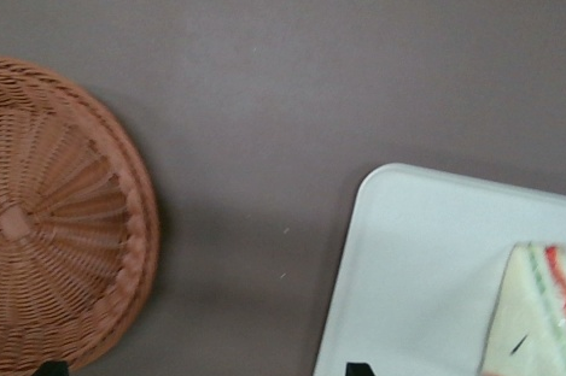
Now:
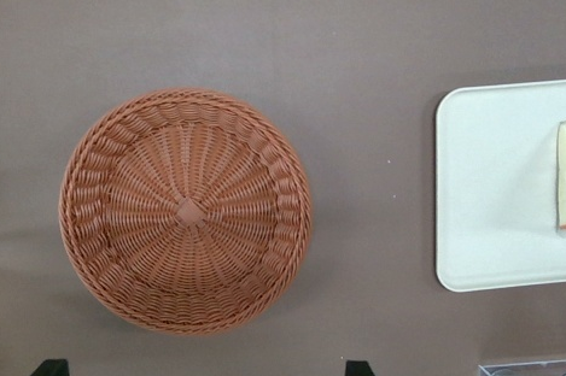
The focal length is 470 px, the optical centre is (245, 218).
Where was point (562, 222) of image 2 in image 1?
[486, 369]
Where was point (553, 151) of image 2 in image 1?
[498, 276]
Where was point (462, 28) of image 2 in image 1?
[421, 89]
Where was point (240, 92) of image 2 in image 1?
[118, 90]
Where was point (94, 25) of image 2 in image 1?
out of view
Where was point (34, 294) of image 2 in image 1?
out of view
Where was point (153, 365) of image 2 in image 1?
out of view
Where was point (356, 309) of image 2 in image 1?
out of view
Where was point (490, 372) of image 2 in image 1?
out of view
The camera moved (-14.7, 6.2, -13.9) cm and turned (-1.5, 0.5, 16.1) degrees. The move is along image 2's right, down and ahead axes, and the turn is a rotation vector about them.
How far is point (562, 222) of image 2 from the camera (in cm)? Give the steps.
Match in image 1: (486, 369)
Lens distortion: small
Corrected for the turn = (486, 369) rotated by (1.5, -0.5, -16.1) degrees = (510, 284)
Parallax in y = 284 - 222 = 62 px
Pixels from centre = 284 - 218 = 66 px
Depth = (focal length * move down - pixels from centre * move ahead) / parallax = (470 * 6.2 - 66 * (-13.9)) / 62 = (2914 - (-917.4)) / 62 = 3831.4 / 62 = 61.8 cm
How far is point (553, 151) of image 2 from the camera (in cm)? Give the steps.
Match in image 1: (498, 276)
Lens distortion: small
Corrected for the turn = (498, 276) rotated by (1.5, -0.5, -16.1) degrees = (497, 192)
Parallax in x = 497 - 553 = -56 px
Pixels from centre = 497 - 245 = 252 px
Depth = (focal length * move right - pixels from centre * move ahead) / parallax = (470 * (-14.7) - 252 * (-13.9)) / (-56) = (-6909 - (-3502.8)) / (-56) = -3406.2 / (-56) = 60.8 cm
